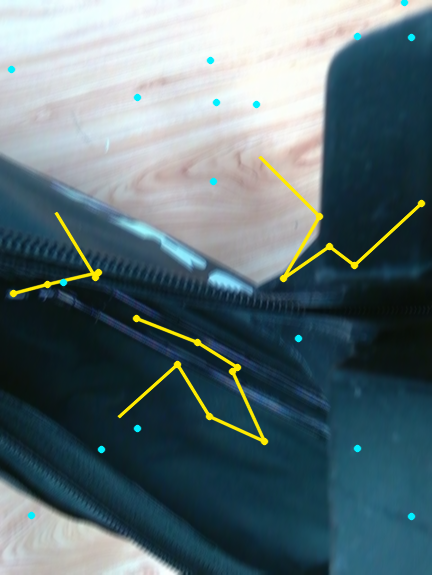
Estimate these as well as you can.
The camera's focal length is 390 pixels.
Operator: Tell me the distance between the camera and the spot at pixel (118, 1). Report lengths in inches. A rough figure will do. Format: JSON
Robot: {"result_in": 11}
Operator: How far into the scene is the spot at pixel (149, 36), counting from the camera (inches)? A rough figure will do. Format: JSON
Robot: {"result_in": 11}
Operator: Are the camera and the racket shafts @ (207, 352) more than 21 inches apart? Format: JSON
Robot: {"result": false}
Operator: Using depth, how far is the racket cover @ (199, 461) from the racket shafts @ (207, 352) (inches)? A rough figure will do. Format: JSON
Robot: {"result_in": 3}
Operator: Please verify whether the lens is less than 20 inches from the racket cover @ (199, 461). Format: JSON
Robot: {"result": true}
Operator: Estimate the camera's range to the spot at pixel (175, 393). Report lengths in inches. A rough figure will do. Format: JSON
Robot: {"result_in": 10}
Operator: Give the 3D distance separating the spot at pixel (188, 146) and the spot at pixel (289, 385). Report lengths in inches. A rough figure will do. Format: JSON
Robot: {"result_in": 7}
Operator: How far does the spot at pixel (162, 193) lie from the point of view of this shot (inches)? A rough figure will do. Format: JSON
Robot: {"result_in": 11}
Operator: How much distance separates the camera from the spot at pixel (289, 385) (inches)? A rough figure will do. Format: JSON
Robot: {"result_in": 11}
